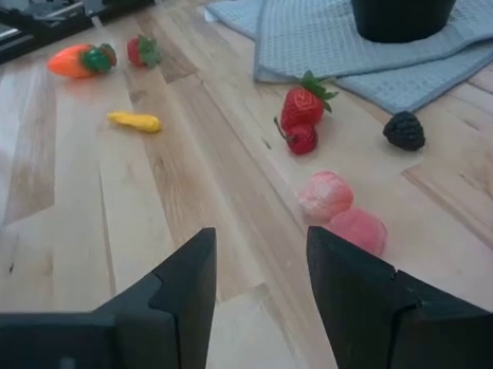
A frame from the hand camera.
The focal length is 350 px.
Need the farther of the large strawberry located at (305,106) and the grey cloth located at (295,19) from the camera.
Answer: The grey cloth
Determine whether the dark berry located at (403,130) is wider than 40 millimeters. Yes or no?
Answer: No
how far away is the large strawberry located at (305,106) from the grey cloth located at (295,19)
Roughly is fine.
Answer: About 192 millimeters
